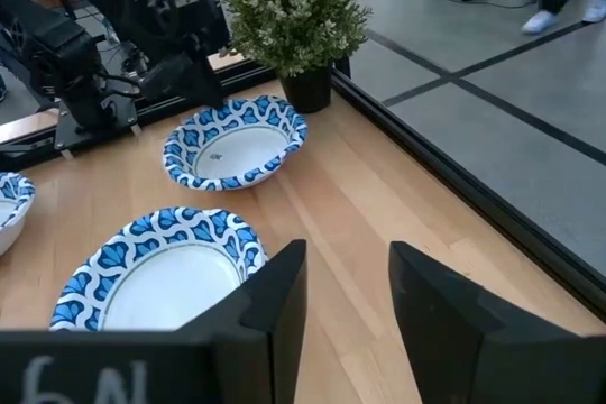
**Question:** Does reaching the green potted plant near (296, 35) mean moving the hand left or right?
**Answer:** left

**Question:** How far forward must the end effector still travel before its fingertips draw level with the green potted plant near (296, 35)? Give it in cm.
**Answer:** 37.9cm

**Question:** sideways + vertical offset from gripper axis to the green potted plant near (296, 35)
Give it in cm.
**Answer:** 2.7cm to the left and 9.2cm up

